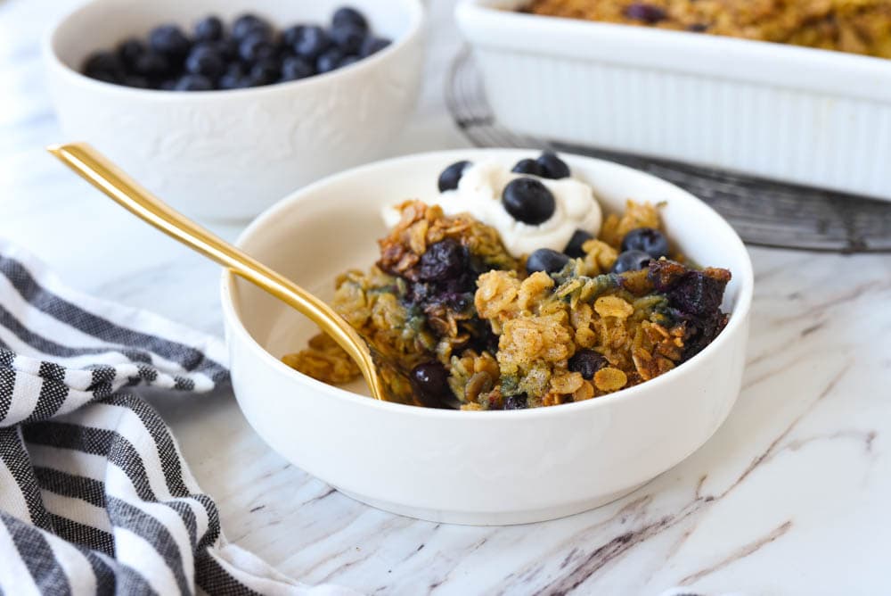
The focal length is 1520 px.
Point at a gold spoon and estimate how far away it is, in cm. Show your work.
Pixel: (216, 250)
Edge pixels: (53, 145), (384, 392)
Apparent size = √((384 − 53)² + (392 − 145)²) = 413 px
True size ≈ 13.1 cm
Depth = focal length × true size / apparent size = 1520 × 13.1 / 413 = 48.2 cm
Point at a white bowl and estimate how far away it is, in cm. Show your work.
Pixel: (468, 442)
Edge pixels: (229, 338), (735, 399)
Apparent size = √((735 − 229)² + (399 − 338)²) = 510 px
True size ≈ 14.3 cm
Depth = focal length × true size / apparent size = 1520 × 14.3 / 510 = 42.6 cm
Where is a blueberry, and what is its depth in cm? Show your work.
Pixel: (698, 293)
Edge pixels: (668, 296), (723, 291)
Apparent size = √((723 − 668)² + (296 − 291)²) = 55 px
True size ≈ 1.6 cm
Depth = focal length × true size / apparent size = 1520 × 1.6 / 55 = 44.2 cm
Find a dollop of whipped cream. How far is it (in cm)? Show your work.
Pixel: (510, 229)
Edge pixels: (385, 208), (600, 219)
Apparent size = √((600 − 385)² + (219 − 208)²) = 215 px
True size ≈ 7.2 cm
Depth = focal length × true size / apparent size = 1520 × 7.2 / 215 = 50.9 cm
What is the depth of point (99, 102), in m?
0.562
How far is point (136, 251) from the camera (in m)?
0.594
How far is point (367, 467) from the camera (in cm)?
42.2
